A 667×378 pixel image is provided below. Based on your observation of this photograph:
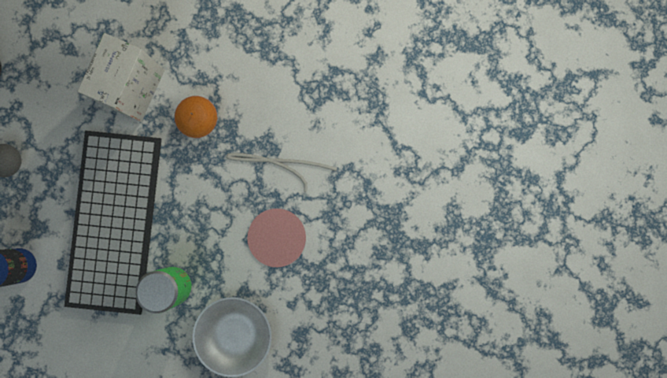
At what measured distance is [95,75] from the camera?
1.165 metres

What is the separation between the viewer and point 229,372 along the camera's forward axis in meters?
1.278

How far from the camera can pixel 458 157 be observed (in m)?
1.321

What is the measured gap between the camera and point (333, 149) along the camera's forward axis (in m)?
1.322

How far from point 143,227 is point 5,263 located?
0.223 meters

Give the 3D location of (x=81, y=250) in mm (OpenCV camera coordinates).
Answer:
(-425, 104, 1297)

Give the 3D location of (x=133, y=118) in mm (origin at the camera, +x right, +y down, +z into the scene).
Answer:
(-340, -120, 1306)

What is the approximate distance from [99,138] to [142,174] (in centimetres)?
9.7

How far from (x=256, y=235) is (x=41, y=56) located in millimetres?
485

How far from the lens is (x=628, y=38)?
4.365ft

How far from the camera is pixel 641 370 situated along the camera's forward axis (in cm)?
130.4

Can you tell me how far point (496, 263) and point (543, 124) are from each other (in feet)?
0.829

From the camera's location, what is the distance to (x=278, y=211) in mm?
1313

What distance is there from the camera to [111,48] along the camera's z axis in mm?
1167
